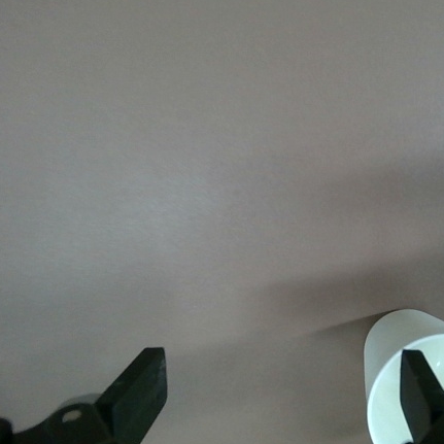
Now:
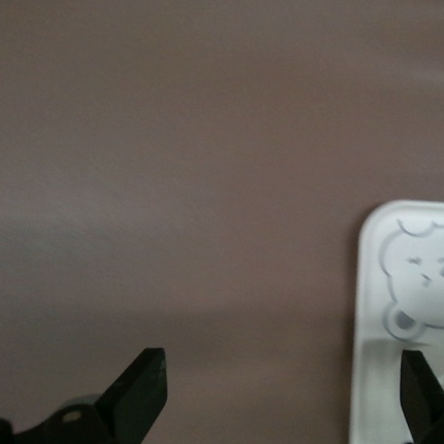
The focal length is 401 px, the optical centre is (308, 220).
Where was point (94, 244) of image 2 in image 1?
[415, 28]
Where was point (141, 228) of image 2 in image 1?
out of view
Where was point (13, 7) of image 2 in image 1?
out of view
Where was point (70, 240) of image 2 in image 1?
[389, 31]
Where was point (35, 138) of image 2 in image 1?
out of view
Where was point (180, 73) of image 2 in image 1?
out of view
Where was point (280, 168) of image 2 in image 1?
out of view
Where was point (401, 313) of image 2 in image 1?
out of view
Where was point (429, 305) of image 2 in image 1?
out of view
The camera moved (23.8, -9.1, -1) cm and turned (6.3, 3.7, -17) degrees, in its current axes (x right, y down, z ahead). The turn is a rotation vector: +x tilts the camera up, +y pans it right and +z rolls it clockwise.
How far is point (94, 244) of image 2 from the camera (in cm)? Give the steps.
Same point in image 1: (415, 28)
Lens distortion: small
Without the rotation = (415, 28) rotated by (-6.3, -3.7, 17) degrees = (426, 115)
Shift in x = 426 - 94 = 332 px
Pixels from centre = 426 - 308 = 118 px
Depth = (focal length × move right - pixels from centre × move ahead) / shift = (401 × 23.8 - 118 × (-1)) / 332 = (9543.8 - (-118)) / 332 = 9661.8 / 332 = 29.1 cm
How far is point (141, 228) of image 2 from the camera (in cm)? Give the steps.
Same point in image 1: out of view, so can't triangulate
Depth ≈ 29.0 cm
